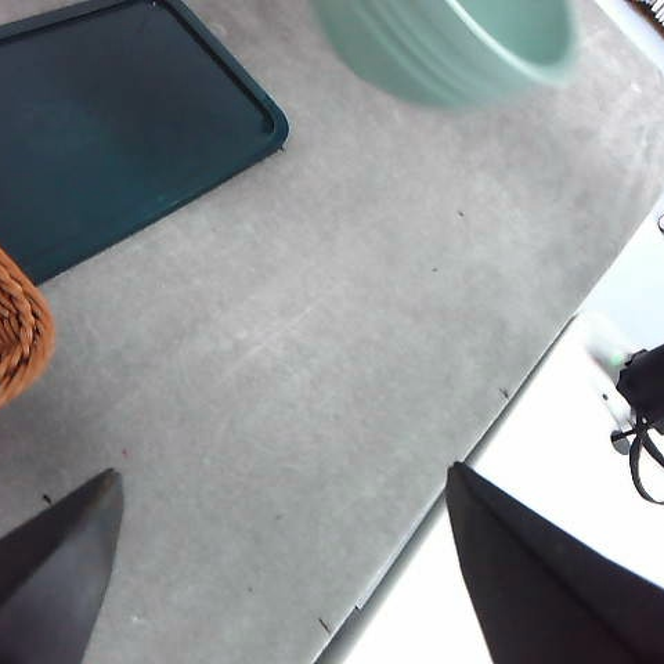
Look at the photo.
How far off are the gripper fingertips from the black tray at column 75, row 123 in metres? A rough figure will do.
about 0.35 meters
